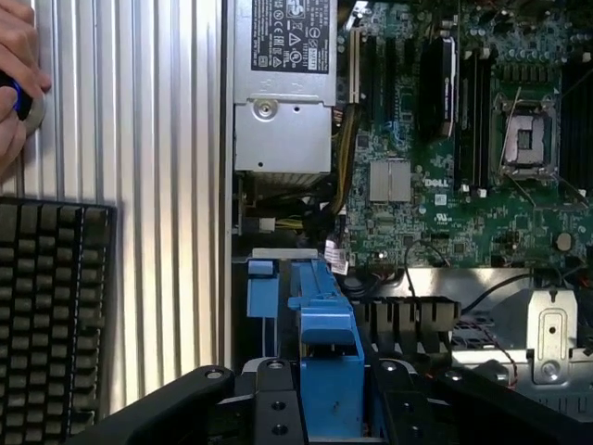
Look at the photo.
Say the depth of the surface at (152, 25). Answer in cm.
I'd estimate 39.3 cm.
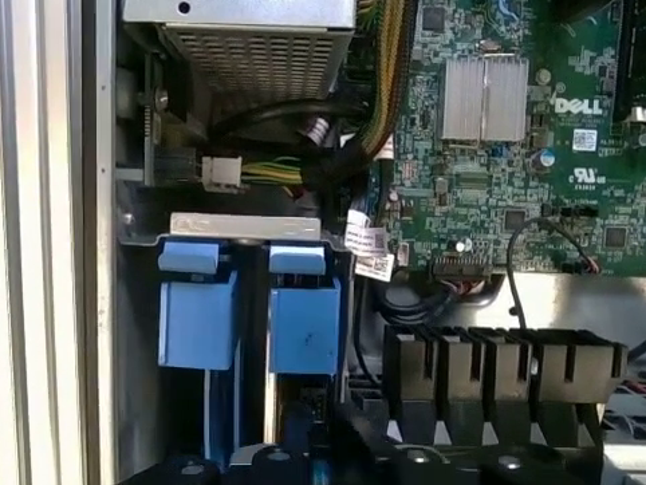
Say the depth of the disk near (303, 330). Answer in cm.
I'd estimate 15.9 cm.
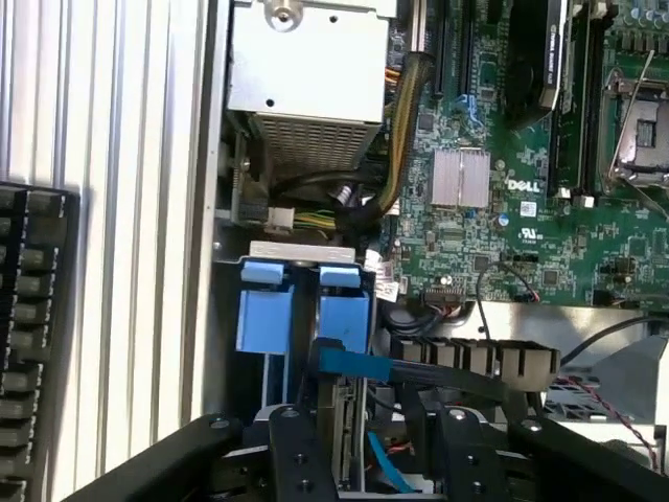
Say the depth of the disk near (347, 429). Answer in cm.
I'd estimate 18.3 cm.
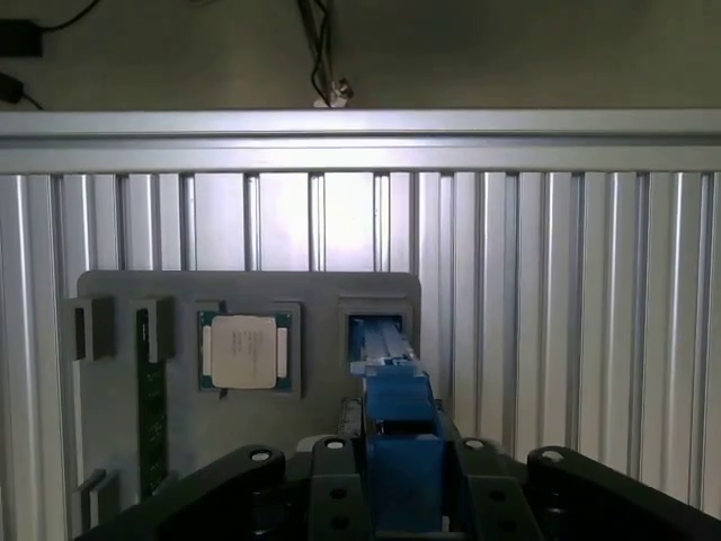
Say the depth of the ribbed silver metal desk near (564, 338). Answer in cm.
I'd estimate 27.4 cm.
